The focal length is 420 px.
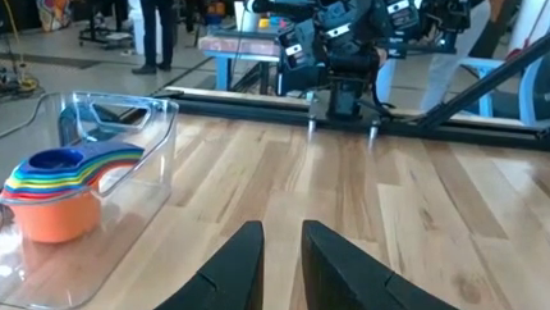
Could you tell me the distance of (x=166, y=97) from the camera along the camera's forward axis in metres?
0.812

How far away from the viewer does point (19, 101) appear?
3.527 m

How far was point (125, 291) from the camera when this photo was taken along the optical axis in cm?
33.7

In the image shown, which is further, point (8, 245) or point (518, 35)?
point (518, 35)

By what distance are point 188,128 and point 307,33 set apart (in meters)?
0.265

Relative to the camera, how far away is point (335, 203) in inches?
19.99

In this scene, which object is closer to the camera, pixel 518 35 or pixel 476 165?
pixel 476 165

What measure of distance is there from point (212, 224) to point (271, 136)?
291mm

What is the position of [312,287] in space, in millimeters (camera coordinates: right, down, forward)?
(8, 30, 92)

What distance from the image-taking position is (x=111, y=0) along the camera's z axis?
494.7 centimetres

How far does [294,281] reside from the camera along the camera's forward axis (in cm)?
36.7

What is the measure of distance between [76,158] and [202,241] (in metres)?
0.152

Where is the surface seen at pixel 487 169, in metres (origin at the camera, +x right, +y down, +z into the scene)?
(0.317, 0.023, 0.636)

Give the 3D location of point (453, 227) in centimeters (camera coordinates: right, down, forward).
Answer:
(19.9, 8.1, 47.3)

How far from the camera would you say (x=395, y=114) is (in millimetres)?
803

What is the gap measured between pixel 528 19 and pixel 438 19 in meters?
3.415

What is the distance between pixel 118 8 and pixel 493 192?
5.261 metres

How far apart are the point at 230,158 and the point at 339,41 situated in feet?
0.736

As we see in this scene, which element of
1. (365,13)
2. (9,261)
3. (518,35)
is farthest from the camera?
(518,35)

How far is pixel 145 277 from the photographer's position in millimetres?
356

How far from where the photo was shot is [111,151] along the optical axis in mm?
420

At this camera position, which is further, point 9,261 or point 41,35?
point 41,35

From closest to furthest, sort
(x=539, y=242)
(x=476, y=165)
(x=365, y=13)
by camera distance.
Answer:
1. (x=539, y=242)
2. (x=365, y=13)
3. (x=476, y=165)
